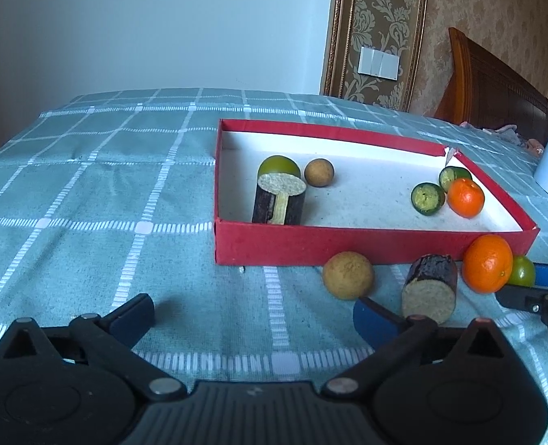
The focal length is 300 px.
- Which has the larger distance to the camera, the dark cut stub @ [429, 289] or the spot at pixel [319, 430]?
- Probably the dark cut stub @ [429, 289].
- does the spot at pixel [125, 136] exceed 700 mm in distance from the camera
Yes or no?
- No.
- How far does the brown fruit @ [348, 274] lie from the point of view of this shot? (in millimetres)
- Close to 160 mm.
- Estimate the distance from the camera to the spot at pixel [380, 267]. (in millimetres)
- Roughly 199 mm from the viewpoint.
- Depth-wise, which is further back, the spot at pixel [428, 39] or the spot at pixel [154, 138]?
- The farther one is the spot at pixel [428, 39].
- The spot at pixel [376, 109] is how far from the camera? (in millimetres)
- It's roughly 623 mm from the lens.
